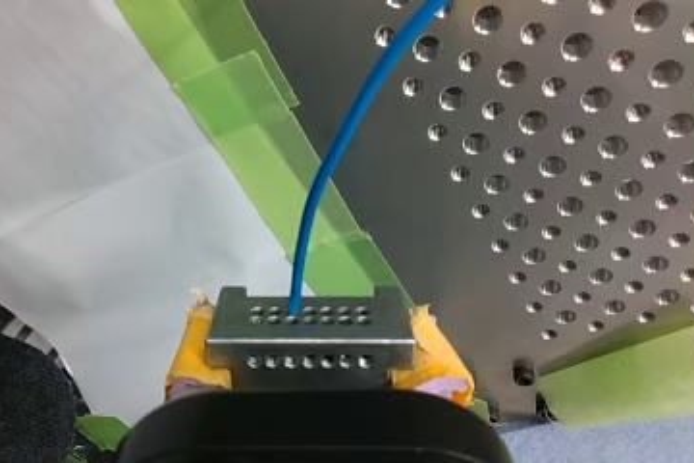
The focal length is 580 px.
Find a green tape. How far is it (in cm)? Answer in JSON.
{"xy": [640, 382], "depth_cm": 25.8}
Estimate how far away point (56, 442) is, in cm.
42.7
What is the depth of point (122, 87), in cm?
23.2
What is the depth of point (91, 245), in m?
0.316
